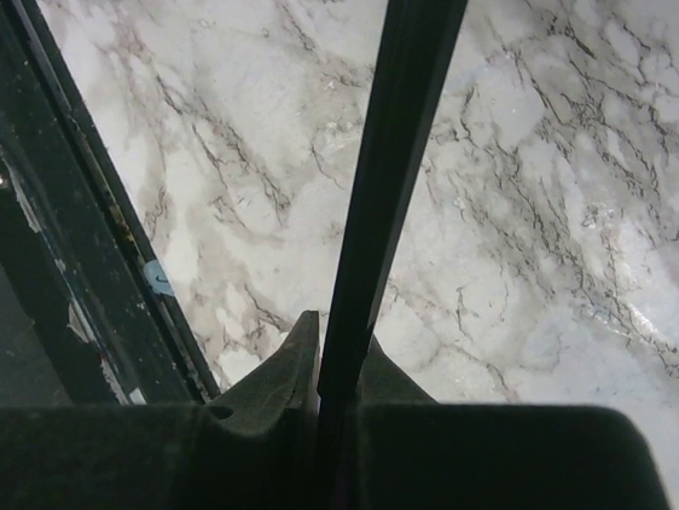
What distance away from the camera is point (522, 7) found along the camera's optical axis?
0.774ft

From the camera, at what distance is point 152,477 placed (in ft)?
0.10

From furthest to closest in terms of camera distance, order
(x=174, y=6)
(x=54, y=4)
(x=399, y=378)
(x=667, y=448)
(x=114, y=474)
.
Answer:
(x=54, y=4) > (x=174, y=6) > (x=667, y=448) > (x=399, y=378) > (x=114, y=474)

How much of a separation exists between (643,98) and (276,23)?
204 mm

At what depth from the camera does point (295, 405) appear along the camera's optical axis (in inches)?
3.13

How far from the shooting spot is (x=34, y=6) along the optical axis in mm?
346

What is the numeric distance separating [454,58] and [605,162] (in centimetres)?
9.5

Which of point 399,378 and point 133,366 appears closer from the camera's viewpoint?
point 399,378

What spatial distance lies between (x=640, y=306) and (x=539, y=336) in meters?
0.05

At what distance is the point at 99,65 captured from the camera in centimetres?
33.5

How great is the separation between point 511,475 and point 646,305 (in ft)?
0.86

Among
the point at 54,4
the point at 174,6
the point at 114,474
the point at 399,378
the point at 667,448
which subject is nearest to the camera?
the point at 114,474

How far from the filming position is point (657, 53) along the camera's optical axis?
22.0cm

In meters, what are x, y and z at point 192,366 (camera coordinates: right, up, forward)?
(-0.112, -0.086, 0.365)

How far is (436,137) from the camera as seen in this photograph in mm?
264

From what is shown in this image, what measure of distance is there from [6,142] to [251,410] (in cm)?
40.8

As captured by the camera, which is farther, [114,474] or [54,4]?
[54,4]

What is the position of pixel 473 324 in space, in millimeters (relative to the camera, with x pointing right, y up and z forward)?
(80, -41, 279)

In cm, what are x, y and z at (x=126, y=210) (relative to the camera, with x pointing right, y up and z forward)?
(-15.8, 3.3, 35.7)

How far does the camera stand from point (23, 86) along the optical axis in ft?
1.20

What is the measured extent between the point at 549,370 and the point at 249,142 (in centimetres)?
23.0

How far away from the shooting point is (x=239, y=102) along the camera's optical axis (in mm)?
302

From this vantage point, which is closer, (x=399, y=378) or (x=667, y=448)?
(x=399, y=378)
